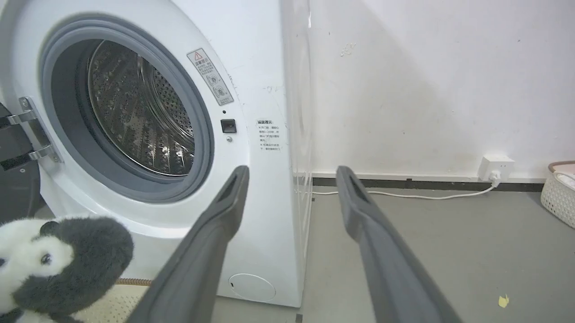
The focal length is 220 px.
quick q: the point at <288, 120> under 550 mm from the cam? Answer in JSON. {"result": true}
Ranking the point at <239, 46> and the point at <109, 181> by distance from the camera, which comes out farther? Answer in JSON. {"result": "point at <109, 181>"}
Work out how far the point at <223, 116> is from the camera's viewpoint. Give it in mm. Answer in JSON. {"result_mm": 334}
Where along the depth axis is the point at <401, 125>, counting from the camera (mm)? Answer in JSON. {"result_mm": 789}
